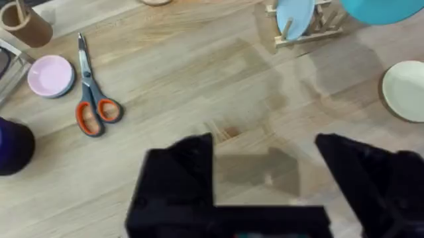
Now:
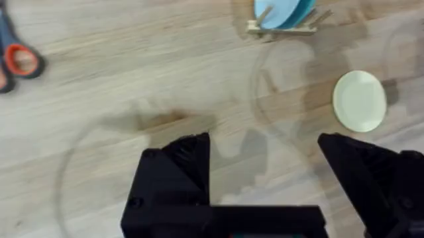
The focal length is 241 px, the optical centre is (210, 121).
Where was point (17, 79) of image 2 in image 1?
[106, 125]
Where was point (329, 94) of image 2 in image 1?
[377, 91]
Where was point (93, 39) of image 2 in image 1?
[156, 84]
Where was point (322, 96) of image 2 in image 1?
[370, 93]
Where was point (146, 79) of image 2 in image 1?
[200, 107]
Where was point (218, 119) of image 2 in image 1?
[268, 131]
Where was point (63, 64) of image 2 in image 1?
[136, 107]
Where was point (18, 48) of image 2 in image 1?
[105, 101]
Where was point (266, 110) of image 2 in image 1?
[314, 115]
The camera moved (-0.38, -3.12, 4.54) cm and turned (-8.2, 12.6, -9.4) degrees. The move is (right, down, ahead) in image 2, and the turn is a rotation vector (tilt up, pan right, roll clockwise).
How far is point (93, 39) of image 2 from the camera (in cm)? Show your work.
In image 1: (156, 84)
Lens distortion: small
Without the rotation = (156, 84) rotated by (8.2, -12.6, 9.4) degrees = (104, 29)
Shift in x = 104 − 93 = 11 px
Pixels from centre = 104 − 210 = -106 px
Depth = (focal length × move right − pixels from centre × move ahead) ÷ shift = (241 × (-0.38) − (-106) × 4.54) ÷ 11 = (-91.58 − (-481.24)) ÷ 11 = 389.66 ÷ 11 = 35.4 cm
